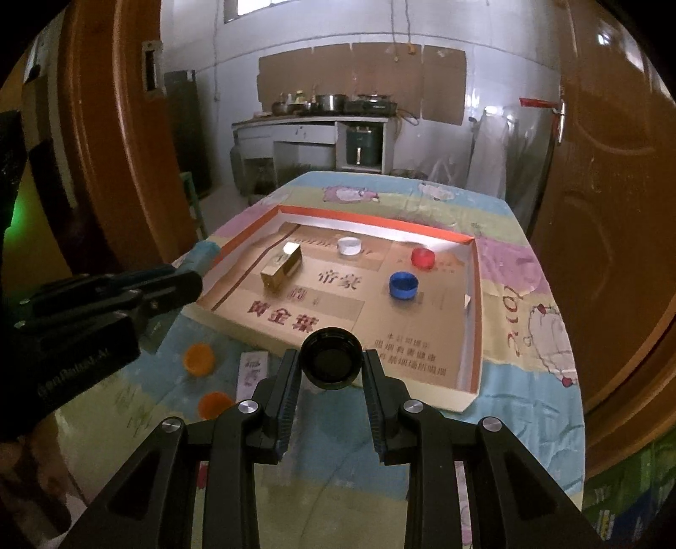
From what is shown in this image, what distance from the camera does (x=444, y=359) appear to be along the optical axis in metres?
0.208

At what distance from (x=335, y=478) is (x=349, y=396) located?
66 mm

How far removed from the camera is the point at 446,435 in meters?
0.062

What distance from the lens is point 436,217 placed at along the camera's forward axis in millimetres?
423

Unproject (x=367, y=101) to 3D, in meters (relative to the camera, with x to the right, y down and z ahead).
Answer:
(0.216, -1.175, 1.317)

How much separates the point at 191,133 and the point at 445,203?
2.732 meters

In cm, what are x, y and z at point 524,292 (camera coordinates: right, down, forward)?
(24.6, 0.3, 27.2)

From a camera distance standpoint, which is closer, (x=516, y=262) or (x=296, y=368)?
(x=296, y=368)

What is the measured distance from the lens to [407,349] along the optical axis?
21.9cm

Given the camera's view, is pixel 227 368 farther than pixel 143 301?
Yes

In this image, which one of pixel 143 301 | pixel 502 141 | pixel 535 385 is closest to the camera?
pixel 143 301

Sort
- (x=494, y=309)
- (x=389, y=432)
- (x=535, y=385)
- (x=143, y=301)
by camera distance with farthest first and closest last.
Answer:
(x=494, y=309)
(x=535, y=385)
(x=143, y=301)
(x=389, y=432)

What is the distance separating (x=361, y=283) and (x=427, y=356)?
110mm

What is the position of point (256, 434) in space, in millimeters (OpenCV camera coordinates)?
(-24, 45, 70)

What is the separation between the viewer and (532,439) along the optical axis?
0.139 meters

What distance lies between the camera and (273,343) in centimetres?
20.5

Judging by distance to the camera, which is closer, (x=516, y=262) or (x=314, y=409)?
(x=314, y=409)

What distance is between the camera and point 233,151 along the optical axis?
2014mm

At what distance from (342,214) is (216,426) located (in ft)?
1.103

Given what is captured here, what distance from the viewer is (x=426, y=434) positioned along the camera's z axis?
0.063 metres

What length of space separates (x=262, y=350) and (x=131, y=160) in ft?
0.972

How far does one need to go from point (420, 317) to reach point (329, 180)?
1.503ft

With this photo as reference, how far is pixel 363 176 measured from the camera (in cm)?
61.2
